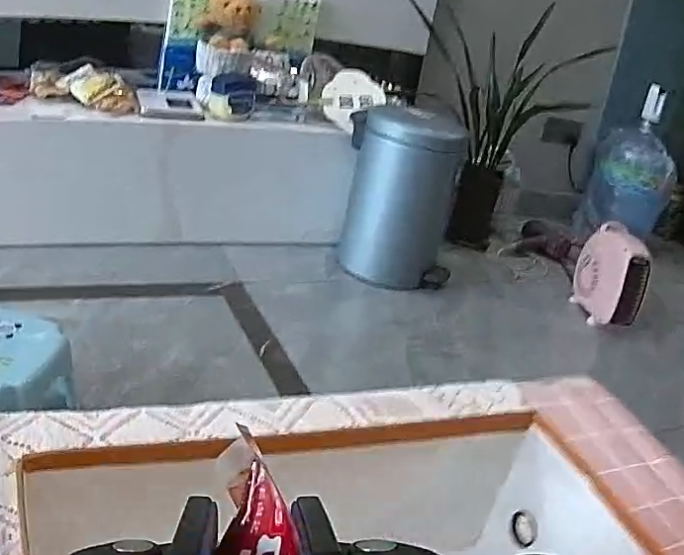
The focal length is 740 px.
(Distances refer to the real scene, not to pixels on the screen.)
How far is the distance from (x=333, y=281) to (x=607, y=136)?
125.6cm

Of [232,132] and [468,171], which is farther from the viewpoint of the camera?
[468,171]

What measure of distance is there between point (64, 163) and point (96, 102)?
0.17 meters

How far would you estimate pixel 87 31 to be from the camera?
5.533 feet

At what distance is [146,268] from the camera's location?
1.60m

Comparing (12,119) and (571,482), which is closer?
(571,482)

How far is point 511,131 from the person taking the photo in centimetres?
201.8

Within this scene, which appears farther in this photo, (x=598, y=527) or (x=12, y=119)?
(x=12, y=119)

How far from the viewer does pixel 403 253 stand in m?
1.75

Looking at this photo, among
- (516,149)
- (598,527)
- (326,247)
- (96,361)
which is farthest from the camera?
(516,149)

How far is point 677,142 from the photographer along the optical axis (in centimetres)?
259.0

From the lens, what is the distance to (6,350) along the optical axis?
3.198 ft

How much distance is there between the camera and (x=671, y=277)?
2.34 m

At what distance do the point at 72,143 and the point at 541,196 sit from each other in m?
1.60

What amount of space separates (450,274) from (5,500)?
1.60 metres

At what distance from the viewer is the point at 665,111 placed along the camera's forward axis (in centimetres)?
246.7

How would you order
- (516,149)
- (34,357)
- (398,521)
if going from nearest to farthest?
(398,521) < (34,357) < (516,149)

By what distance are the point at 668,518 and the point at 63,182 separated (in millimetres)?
1395

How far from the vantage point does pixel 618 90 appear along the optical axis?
238.7 centimetres

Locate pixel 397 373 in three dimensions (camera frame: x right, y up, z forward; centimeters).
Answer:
(11.0, -18.6, 144.0)

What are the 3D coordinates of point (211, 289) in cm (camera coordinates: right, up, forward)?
(-28.1, -2.4, 157.8)

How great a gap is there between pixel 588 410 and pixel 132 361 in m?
0.87

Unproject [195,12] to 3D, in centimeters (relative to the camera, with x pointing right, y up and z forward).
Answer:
(-34.5, 65.6, 171.1)
